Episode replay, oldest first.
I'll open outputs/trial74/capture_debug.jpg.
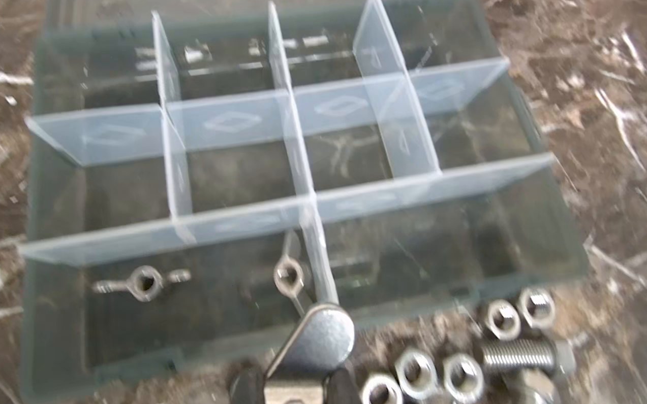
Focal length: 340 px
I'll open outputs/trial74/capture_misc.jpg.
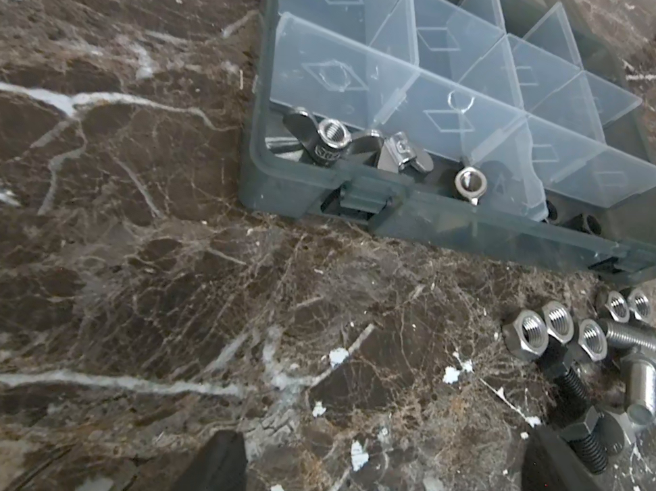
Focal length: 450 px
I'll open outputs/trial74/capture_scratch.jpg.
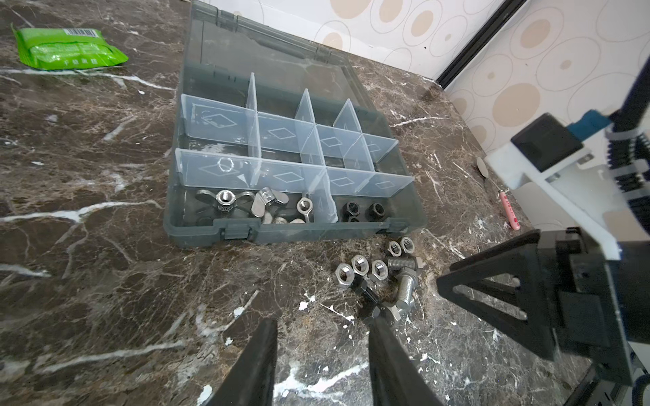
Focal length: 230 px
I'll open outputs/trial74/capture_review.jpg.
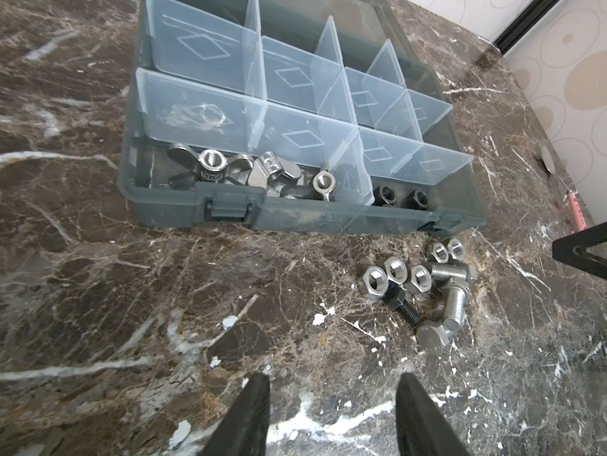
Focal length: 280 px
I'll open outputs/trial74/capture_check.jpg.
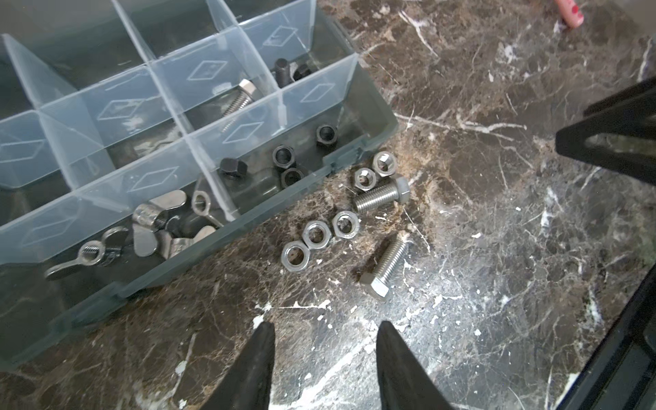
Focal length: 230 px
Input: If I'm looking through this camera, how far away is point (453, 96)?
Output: 26.1 cm.
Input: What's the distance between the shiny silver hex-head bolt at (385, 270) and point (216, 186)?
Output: 14.5 cm.
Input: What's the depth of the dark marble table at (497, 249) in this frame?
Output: 22.8 cm.
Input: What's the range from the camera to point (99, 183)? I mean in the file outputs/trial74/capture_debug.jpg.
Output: 21.9 cm.
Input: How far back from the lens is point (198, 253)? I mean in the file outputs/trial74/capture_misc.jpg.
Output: 20.8 cm.
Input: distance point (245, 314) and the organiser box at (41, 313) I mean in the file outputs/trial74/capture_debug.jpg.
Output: 10.7 cm.
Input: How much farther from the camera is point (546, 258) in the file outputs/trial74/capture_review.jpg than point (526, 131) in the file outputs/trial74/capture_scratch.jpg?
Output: 20.2 cm.
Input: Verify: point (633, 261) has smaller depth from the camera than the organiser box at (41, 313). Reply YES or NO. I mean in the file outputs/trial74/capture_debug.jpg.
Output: NO.
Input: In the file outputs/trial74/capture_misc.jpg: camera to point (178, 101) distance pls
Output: 23.0 cm.
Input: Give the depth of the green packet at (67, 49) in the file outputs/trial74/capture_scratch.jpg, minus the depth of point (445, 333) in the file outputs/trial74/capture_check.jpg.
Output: 3.4 cm.
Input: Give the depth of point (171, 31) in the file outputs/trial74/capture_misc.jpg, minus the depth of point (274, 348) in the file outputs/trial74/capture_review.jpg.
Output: 5.0 cm.
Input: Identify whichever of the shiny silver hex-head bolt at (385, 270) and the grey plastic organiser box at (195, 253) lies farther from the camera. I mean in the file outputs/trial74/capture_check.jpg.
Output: The shiny silver hex-head bolt.
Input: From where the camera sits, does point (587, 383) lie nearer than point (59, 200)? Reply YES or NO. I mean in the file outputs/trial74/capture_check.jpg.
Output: NO.
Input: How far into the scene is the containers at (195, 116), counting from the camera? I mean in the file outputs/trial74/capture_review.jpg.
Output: 19.4 cm.
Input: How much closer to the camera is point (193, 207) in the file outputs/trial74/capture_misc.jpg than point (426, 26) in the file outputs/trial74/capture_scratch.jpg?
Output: 39.2 cm.
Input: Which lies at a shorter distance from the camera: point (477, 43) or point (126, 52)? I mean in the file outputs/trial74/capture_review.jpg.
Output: Point (126, 52).
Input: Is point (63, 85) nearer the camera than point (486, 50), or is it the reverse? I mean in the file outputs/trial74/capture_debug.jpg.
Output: Point (63, 85).
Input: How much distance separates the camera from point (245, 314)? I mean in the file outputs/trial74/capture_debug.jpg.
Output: 21.2 cm.
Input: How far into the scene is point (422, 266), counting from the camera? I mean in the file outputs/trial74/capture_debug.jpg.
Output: 24.0 cm.
